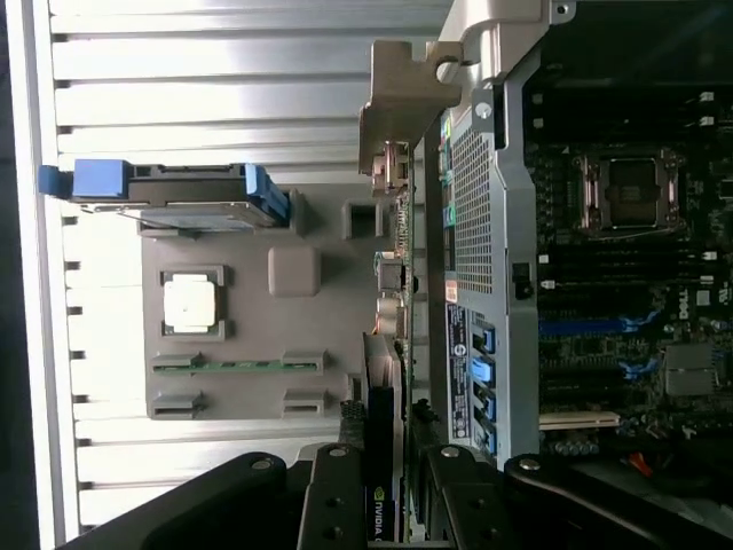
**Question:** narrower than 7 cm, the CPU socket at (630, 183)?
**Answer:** No.

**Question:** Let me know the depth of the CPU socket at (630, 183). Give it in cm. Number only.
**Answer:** 39.0

